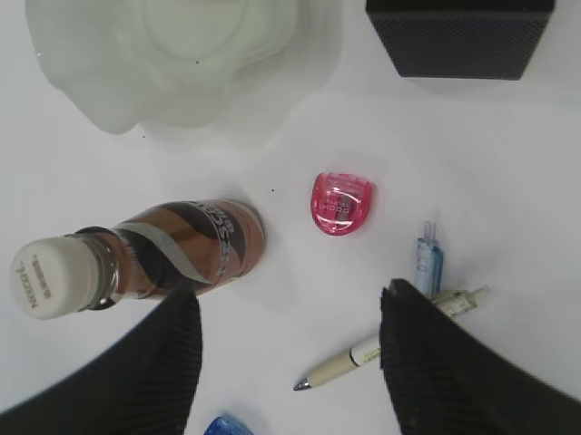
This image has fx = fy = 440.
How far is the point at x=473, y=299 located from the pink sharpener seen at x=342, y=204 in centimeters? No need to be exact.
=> 9
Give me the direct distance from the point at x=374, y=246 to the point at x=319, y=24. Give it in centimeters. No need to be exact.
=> 16
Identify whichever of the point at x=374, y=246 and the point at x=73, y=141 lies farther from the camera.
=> point at x=73, y=141
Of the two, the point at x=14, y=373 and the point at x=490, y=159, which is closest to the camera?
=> point at x=490, y=159
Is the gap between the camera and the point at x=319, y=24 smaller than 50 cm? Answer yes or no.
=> Yes
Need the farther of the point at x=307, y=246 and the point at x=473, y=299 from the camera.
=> point at x=307, y=246
